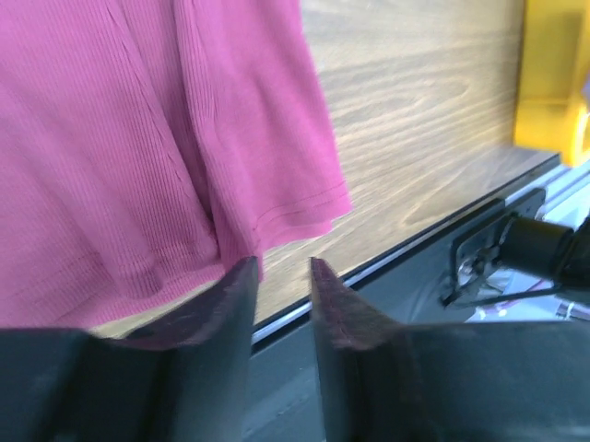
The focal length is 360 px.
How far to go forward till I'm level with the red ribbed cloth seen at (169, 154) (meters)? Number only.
0.049

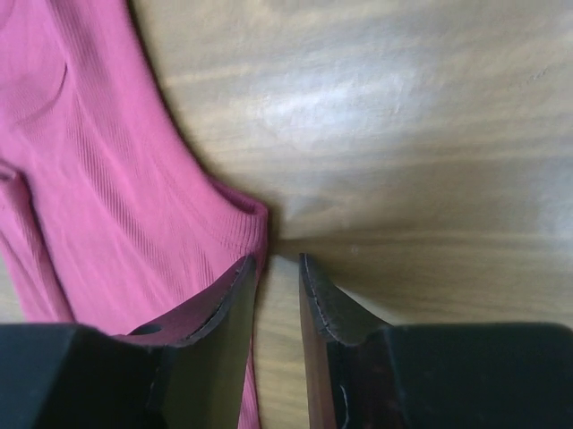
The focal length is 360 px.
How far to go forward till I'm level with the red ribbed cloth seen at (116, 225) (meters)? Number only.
0.052

